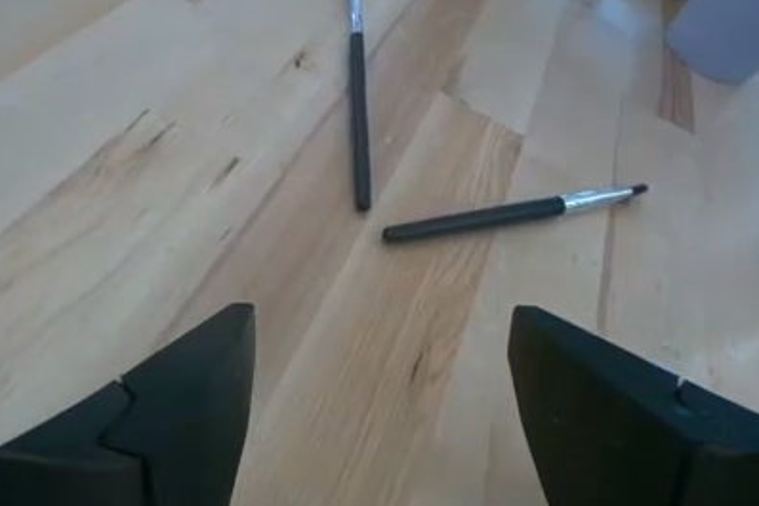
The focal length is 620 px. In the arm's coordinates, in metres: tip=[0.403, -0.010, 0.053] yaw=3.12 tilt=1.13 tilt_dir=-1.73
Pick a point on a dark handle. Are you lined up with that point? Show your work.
Dark handle: at (523, 212)
Where the gripper would land if lowered vertically: (295, 469)
Error right in the image ≈ 0.083 m
Error up in the image ≈ 0.104 m
Image right, in the arm's axes = (cos(yaw), sin(yaw)) = (cos(3.12), sin(3.12)) = (-1.000, 0.022)
Image up, in the arm's axes = (-sin(yaw), cos(yaw)) = (-0.022, -1.000)
Move = error right * image right + error up * image up = 0.083 * (-1.000, 0.022) + 0.104 * (-0.022, -1.000) = (-0.085, -0.102) m
Target = tip + move = (0.403, -0.010) + (-0.085, -0.102) = (0.318, -0.112) m
Length of the move = sqrt((-0.085)^2 + (-0.102)^2) = 0.133 m
Lined up (within 0.02 m)? 0.133 >= 0.02, so no
